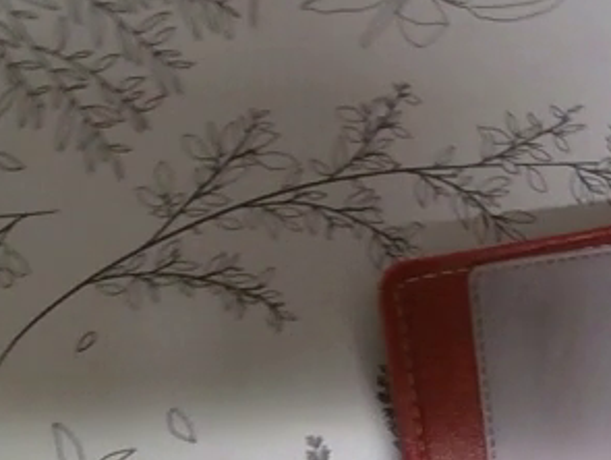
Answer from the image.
Tell me the distance from the viewpoint to point column 462, row 330.
The depth is 146 millimetres.
please estimate depth for point column 150, row 245
It's 142 millimetres away.
Tell me the distance between the camera and point column 326, row 79.
Close to 144 millimetres.
